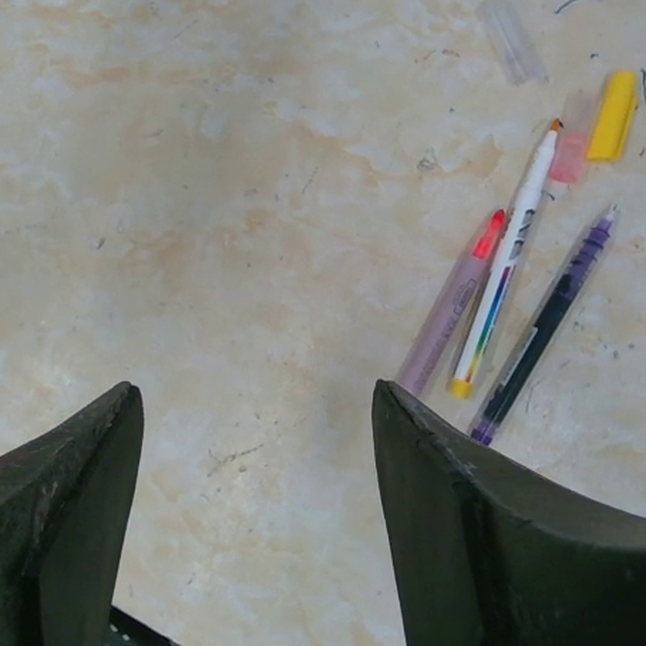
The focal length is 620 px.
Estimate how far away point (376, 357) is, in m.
0.293
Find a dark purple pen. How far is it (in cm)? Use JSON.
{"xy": [531, 347], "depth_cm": 27.3}
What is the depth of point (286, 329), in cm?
30.2
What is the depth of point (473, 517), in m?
0.079
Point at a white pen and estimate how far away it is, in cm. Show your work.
Pixel: (531, 189)
Edge pixels: (456, 396), (556, 119)
Size in pixels = sqrt((556 - 456)**2 + (396 - 119)**2) = 294 px
Real size ~ 13.5 cm
Depth = focal length * real size / size in pixels = 620 * 13.5 / 294 = 28.5 cm
